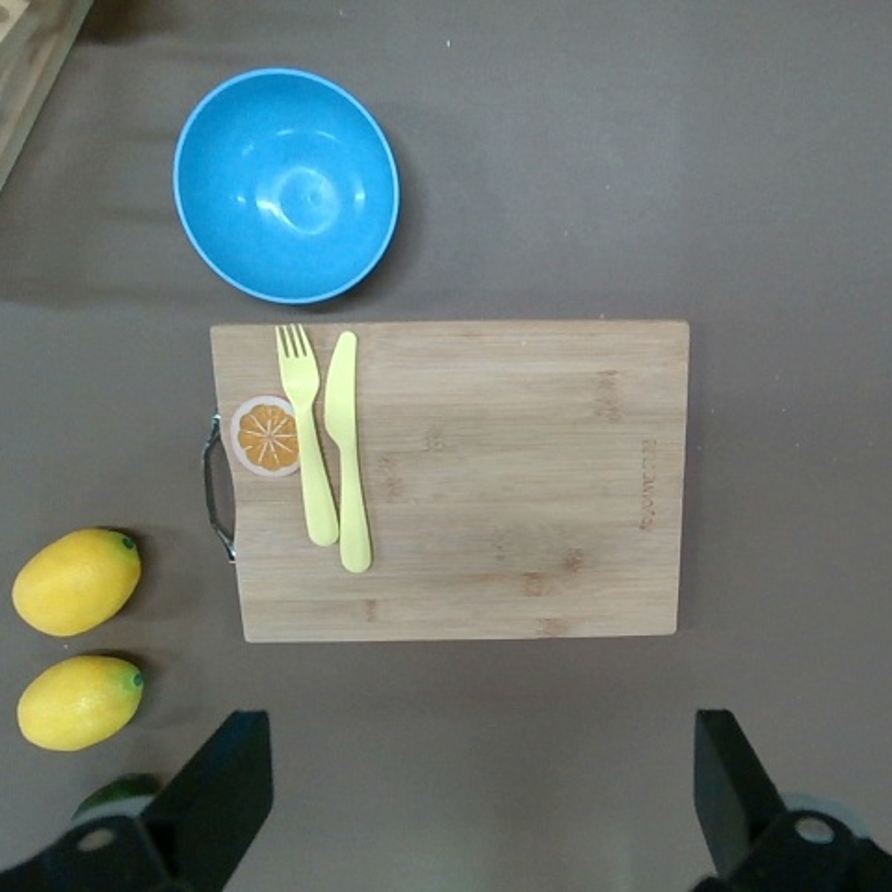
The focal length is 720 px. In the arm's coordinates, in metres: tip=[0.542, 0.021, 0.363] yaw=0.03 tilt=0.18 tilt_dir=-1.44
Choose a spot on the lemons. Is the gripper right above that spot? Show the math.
Lemons: at (75, 580)
Spot straight below the gripper: (504, 410)
Offset right in the image ≈ -0.293 m
Offset up in the image ≈ -0.099 m
Image right, in the arm's axes = (cos(yaw), sin(yaw)) = (cos(0.03), sin(0.03)) = (1.000, 0.030)
Image up, in the arm's axes = (-sin(yaw), cos(yaw)) = (-0.030, 1.000)
Move = offset right × image right + offset up × image up = -0.293 × (1.000, 0.030) + (-0.099) × (-0.030, 1.000) = (-0.290, -0.108) m
Goal = tip + move = (0.542, 0.021) + (-0.290, -0.108) = (0.252, -0.087) m
Distance to move = √((-0.290)² + (-0.108)²) = 0.309 m
Lined up (within 0.02 m)? 0.309 ≥ 0.02, so no
